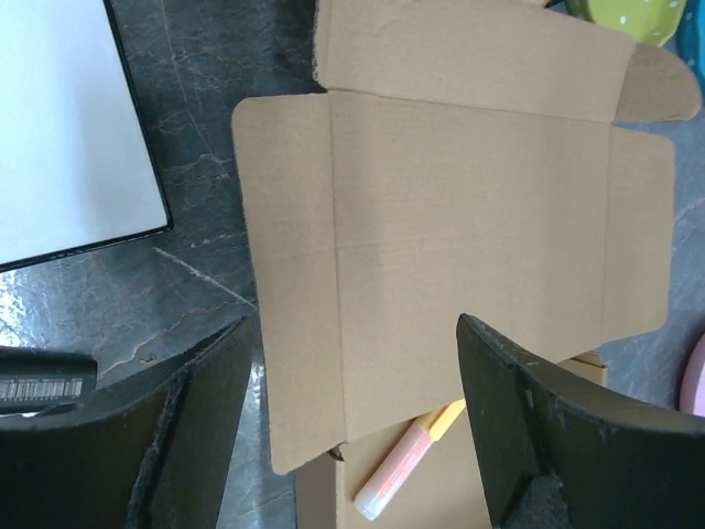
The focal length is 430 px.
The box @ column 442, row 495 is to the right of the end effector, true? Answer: Yep.
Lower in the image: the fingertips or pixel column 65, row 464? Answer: Pixel column 65, row 464 is lower in the image.
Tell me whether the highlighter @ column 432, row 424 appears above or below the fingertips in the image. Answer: In the image, the highlighter @ column 432, row 424 is below the fingertips.
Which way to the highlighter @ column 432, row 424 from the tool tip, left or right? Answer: The highlighter @ column 432, row 424? right.
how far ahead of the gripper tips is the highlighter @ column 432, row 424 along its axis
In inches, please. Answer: About 1.3 inches, forward only.
